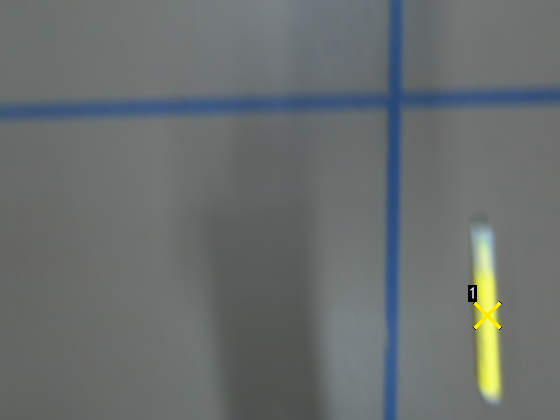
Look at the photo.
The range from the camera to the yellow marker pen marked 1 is 0.319 meters.
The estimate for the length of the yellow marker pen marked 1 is 0.138 meters.
